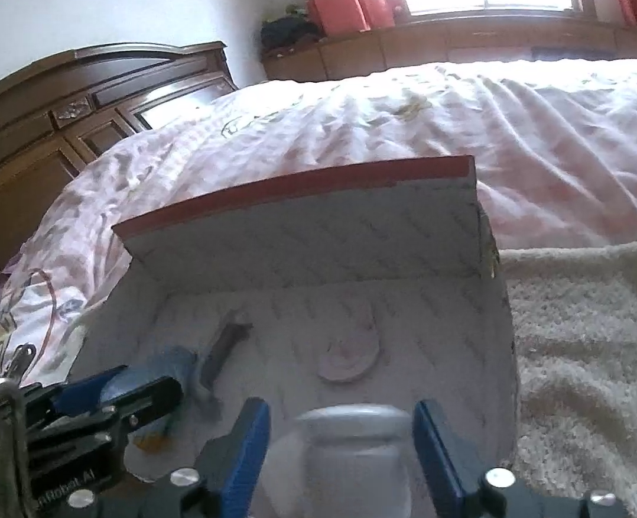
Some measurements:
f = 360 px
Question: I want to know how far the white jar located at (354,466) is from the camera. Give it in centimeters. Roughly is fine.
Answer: Around 10 cm

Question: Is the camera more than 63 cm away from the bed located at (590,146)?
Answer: Nope

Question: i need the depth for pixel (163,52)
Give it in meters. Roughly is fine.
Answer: Around 1.35 m

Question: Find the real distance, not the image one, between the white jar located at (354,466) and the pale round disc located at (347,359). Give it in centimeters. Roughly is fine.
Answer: Around 10 cm

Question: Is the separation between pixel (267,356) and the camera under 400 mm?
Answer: Yep

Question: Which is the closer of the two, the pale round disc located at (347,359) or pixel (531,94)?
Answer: The pale round disc located at (347,359)

